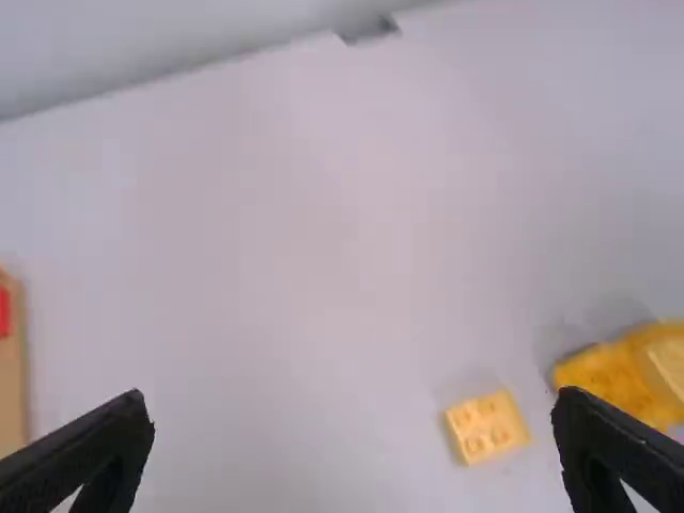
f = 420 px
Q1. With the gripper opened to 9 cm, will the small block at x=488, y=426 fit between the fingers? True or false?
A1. True

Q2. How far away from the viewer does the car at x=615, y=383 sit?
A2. ~25.1 cm

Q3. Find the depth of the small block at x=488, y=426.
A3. ~24.2 cm

